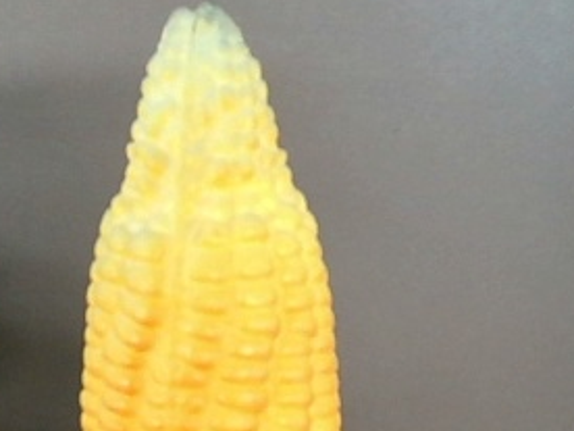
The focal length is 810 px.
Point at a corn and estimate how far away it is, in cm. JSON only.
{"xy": [211, 359], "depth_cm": 11.3}
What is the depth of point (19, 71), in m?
0.357
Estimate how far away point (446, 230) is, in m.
0.372
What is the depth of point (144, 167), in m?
0.120
